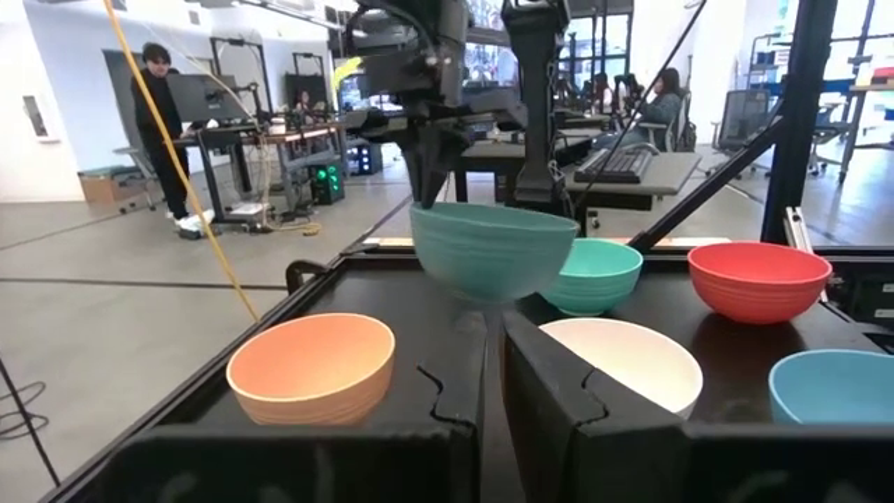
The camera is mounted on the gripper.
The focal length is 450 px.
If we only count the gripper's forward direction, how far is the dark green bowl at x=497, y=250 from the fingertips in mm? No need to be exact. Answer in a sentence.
I'd say 222 mm.
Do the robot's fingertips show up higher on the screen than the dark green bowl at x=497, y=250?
No.
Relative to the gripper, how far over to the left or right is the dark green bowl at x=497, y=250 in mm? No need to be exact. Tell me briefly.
24 mm right, roughly.
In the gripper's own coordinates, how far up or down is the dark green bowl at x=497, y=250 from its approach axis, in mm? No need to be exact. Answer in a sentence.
You'd move 57 mm down.
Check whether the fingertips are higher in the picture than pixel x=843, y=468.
Yes.
